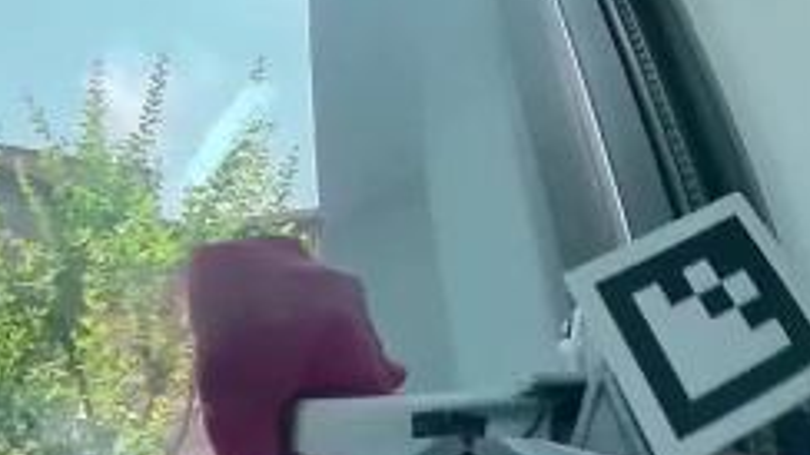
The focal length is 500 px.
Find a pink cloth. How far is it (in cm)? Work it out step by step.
Pixel: (283, 330)
Endpoints: (196, 372), (371, 320)
Size in pixels = sqrt((371 - 196)^2 + (372 - 320)^2) = 183 px
Actual size: about 7.4 cm
Distance from the camera = focal length * actual size / size in pixels = 500 * 7.4 / 183 = 20.2 cm
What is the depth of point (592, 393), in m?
0.136
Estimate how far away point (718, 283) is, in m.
0.138
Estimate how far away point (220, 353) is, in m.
0.181
